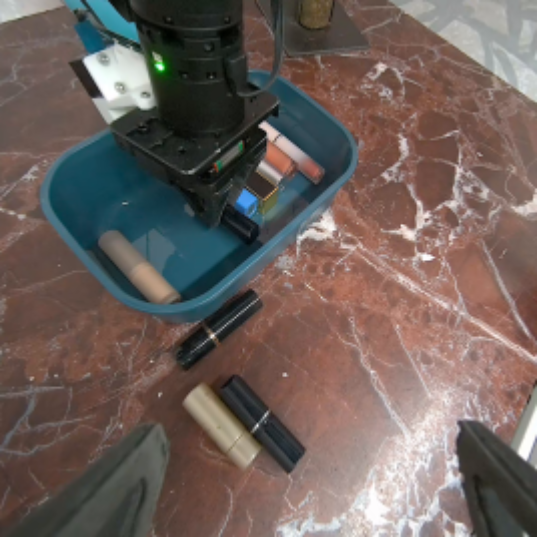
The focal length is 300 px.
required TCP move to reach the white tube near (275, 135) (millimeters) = 36 to the left / 58 up / 305 forward
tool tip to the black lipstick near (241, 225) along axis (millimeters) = 209
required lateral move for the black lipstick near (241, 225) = left
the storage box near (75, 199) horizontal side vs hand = left
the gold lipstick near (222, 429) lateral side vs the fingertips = left
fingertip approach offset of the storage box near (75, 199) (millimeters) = 181
